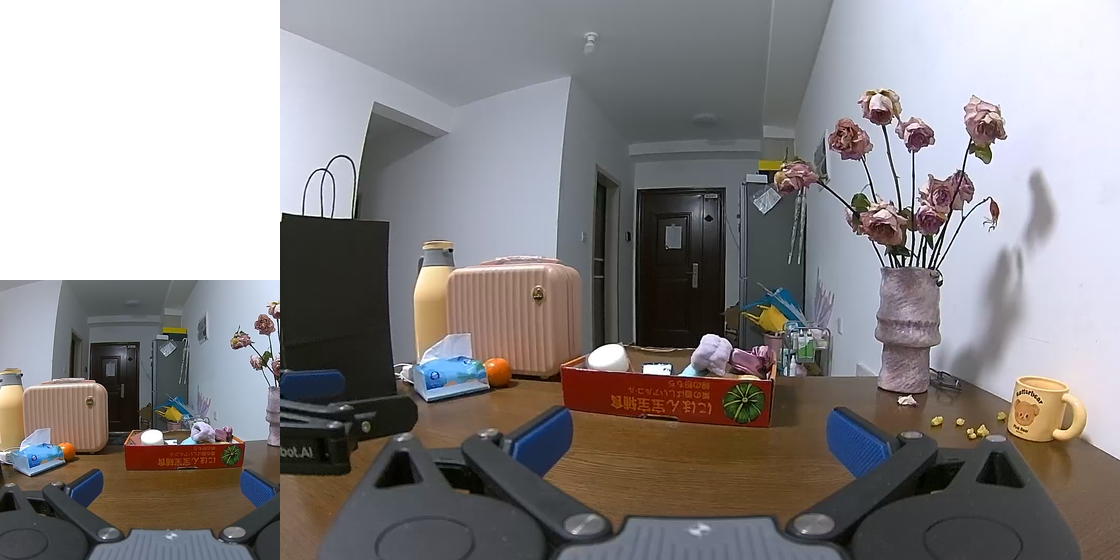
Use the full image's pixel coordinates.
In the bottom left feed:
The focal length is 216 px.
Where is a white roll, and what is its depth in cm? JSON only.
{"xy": [152, 438], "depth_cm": 55.3}
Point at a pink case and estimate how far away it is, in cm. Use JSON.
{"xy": [65, 417], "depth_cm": 64.8}
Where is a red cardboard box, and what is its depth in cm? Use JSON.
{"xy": [173, 457], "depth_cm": 55.8}
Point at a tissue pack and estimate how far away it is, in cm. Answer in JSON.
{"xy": [37, 457], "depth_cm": 47.1}
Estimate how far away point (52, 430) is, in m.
0.642
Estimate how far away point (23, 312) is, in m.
2.336
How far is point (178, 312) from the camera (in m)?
3.792
